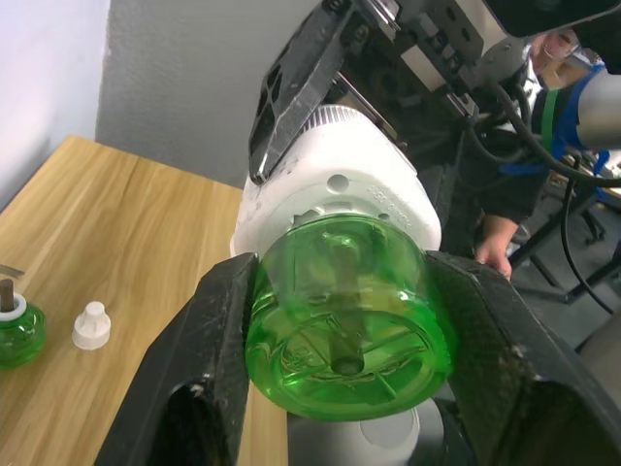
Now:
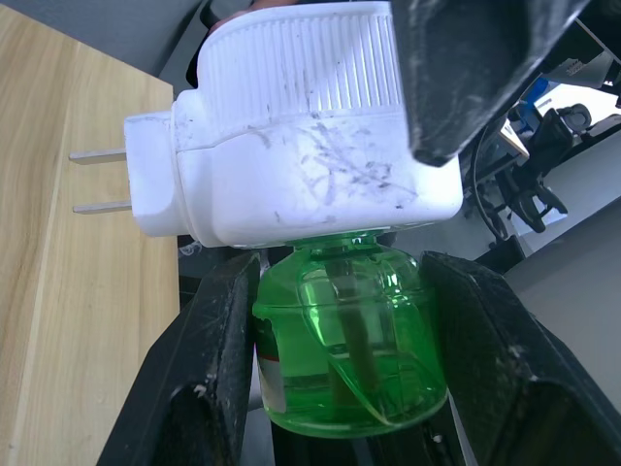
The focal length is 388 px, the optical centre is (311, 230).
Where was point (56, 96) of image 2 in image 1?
[212, 214]
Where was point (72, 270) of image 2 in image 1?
hidden
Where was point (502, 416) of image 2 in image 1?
on the gripper
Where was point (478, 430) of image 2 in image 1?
on the gripper
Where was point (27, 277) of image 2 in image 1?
hidden
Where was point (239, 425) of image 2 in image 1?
on the gripper
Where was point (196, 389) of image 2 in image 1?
on the gripper
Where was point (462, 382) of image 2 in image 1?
on the gripper
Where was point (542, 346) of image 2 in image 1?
on the gripper
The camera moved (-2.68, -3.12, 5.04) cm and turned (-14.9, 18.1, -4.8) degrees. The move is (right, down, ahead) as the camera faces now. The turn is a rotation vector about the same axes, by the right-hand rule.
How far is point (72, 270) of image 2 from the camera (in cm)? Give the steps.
In image 1: hidden, so can't triangulate
Estimated depth ≈ 28.0 cm
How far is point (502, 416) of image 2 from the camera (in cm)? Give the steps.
In image 1: it moves with the camera, so can't triangulate
Estimated depth ≈ 6.2 cm
